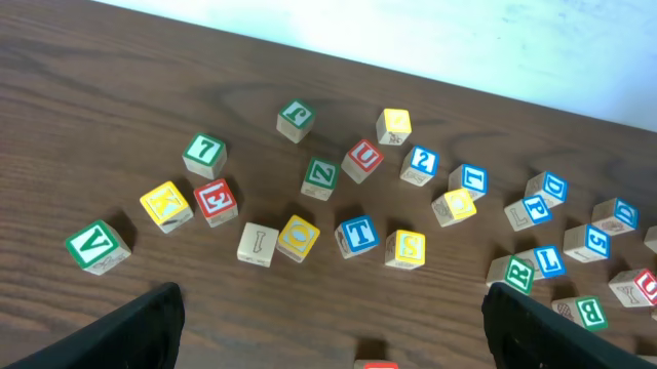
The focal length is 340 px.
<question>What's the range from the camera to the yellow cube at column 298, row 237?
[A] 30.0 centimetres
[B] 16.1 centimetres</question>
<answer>A</answer>
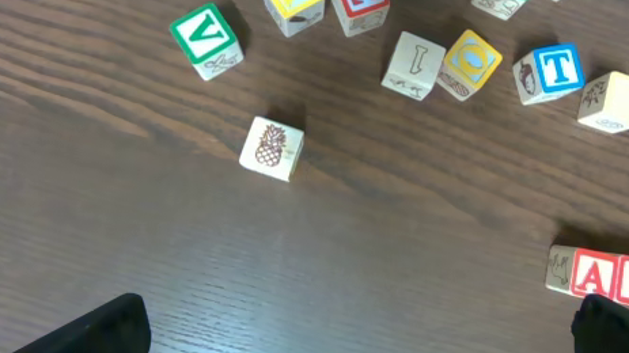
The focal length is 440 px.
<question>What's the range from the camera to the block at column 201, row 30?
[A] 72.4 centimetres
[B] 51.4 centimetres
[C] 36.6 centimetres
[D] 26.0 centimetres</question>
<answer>D</answer>
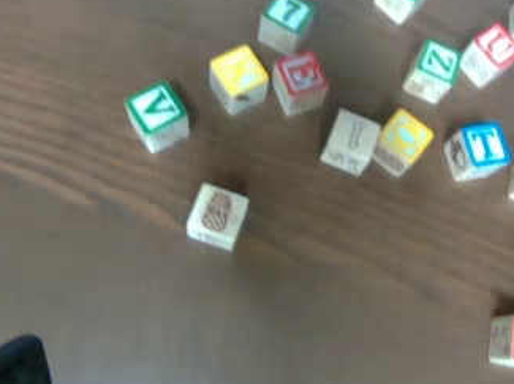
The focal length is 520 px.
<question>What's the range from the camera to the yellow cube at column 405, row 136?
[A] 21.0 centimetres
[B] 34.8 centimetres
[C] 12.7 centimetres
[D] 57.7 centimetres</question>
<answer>B</answer>
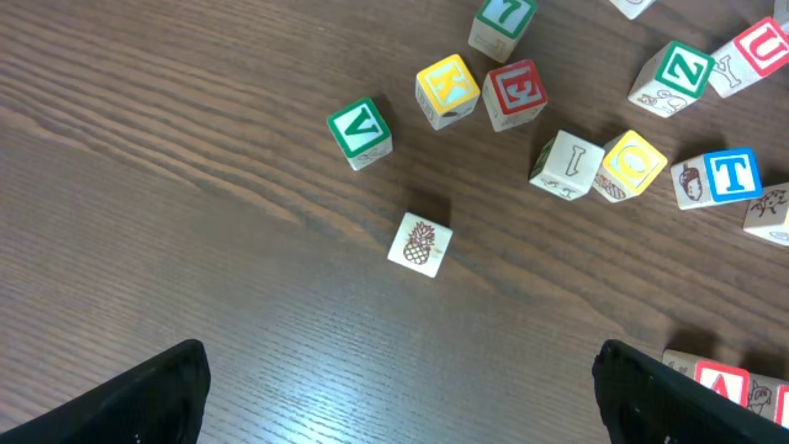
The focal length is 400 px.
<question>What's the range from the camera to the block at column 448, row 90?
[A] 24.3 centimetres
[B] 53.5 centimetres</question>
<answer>A</answer>
